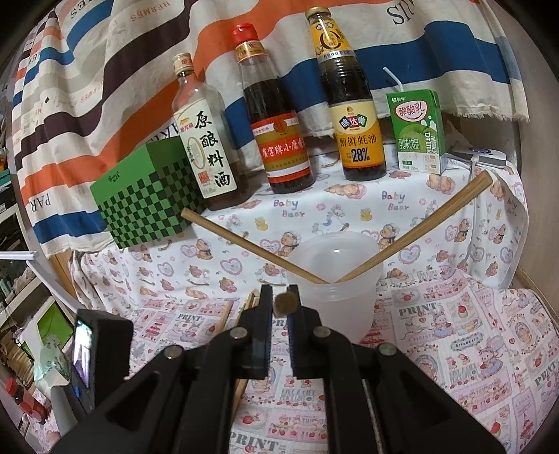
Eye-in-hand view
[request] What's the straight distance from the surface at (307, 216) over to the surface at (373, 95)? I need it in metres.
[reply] 0.199 m
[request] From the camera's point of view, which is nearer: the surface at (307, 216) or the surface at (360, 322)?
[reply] the surface at (360, 322)
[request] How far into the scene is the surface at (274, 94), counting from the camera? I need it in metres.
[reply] 0.226 m
